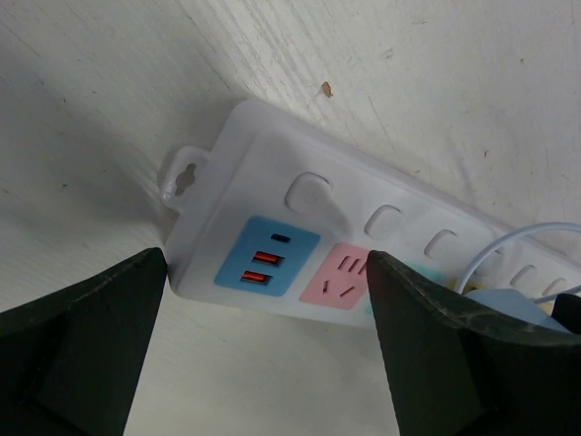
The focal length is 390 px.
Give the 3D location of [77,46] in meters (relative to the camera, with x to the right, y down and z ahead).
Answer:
(-0.068, -0.054, 0.119)

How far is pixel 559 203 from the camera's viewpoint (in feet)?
0.86

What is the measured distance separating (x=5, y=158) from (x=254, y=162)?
86 millimetres

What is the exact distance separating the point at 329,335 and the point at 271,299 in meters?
0.10

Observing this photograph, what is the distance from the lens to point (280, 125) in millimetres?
128

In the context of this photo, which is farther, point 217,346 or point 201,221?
point 217,346

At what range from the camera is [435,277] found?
0.664 ft

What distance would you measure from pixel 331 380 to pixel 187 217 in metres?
0.19

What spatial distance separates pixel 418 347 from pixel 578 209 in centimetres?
24.8

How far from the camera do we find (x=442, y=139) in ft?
0.64

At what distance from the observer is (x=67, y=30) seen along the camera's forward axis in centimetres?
11.6

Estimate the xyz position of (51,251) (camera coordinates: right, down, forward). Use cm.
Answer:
(-9.6, 1.4, 15.2)

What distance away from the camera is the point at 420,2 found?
15.3 cm

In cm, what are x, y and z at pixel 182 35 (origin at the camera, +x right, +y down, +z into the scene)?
(-3.6, -6.2, 12.8)

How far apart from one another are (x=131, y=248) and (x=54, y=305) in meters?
0.08

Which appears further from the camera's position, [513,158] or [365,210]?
[513,158]

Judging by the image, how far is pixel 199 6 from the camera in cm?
12.6

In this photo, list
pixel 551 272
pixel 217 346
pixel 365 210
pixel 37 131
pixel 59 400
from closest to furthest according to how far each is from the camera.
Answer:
1. pixel 59 400
2. pixel 37 131
3. pixel 365 210
4. pixel 217 346
5. pixel 551 272

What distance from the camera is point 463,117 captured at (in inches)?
7.57

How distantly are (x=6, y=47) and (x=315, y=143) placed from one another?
0.10m

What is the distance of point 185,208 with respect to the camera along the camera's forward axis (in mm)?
154

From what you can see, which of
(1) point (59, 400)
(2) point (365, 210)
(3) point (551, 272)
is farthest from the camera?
(3) point (551, 272)

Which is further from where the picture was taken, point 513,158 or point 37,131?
point 513,158
